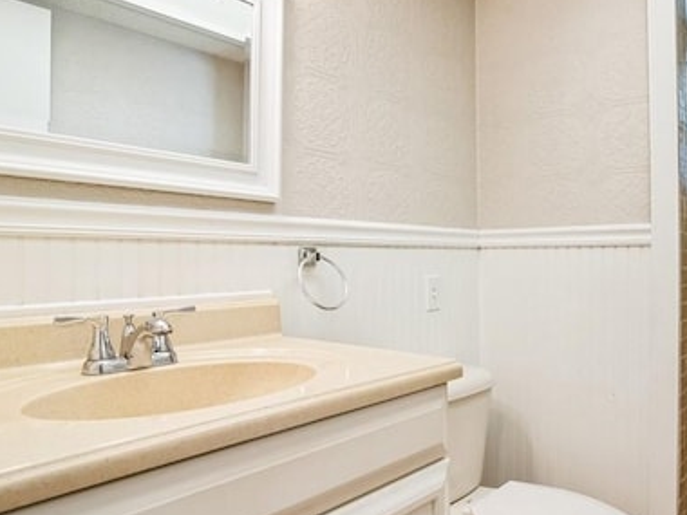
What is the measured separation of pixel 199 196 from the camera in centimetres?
127

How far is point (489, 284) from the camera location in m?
1.94

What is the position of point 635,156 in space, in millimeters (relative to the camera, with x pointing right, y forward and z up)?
(906, 1547, 315)

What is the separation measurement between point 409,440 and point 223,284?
0.62m

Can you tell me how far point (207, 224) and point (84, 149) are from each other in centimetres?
28

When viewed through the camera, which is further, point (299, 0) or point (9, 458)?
point (299, 0)

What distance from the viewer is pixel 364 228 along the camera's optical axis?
1583 millimetres

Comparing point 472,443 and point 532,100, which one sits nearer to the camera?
point 472,443

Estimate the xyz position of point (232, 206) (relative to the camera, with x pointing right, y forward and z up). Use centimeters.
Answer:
(-25, 132, 12)

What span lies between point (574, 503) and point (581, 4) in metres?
1.55

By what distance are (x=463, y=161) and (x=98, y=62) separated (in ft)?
3.97

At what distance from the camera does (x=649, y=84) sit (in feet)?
4.93

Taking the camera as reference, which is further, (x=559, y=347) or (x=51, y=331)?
(x=559, y=347)

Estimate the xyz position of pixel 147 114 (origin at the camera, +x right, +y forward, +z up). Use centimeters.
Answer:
(-39, 120, 29)

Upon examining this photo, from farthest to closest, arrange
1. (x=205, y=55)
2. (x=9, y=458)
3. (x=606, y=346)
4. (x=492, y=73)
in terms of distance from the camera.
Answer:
1. (x=492, y=73)
2. (x=606, y=346)
3. (x=205, y=55)
4. (x=9, y=458)

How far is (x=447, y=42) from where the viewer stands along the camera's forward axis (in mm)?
1888

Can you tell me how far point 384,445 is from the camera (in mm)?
814

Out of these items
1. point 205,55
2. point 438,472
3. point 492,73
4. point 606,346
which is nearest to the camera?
point 438,472

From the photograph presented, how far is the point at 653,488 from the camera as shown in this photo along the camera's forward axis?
1464mm

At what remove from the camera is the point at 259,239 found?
1359 mm

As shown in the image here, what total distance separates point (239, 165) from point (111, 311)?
43cm

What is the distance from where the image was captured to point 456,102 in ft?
6.28

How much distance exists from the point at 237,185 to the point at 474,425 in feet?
2.99
